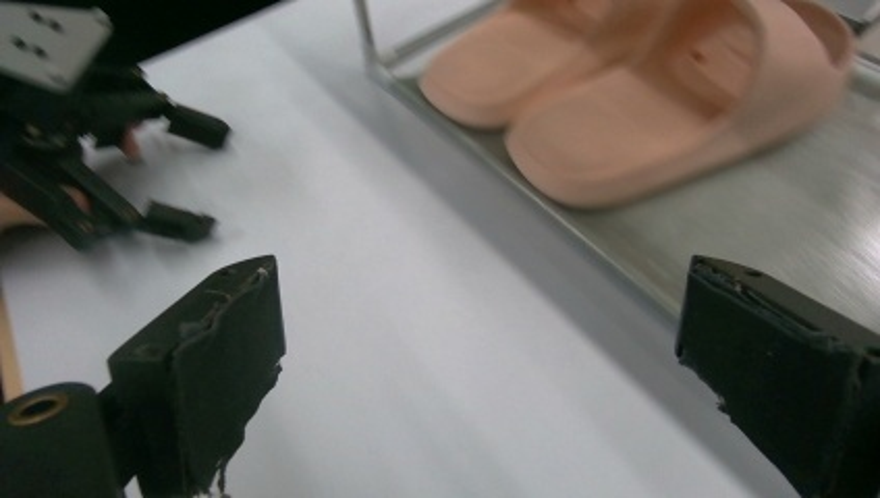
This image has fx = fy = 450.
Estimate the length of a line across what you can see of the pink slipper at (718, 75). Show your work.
Real size ≈ 23.0 cm
Opposite edges: (517, 164), (840, 23)
Size in the image = √((840 − 517)² + (164 − 23)²) = 352 px
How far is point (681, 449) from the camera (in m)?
0.211
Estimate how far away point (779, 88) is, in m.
0.262
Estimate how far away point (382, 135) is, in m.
0.337
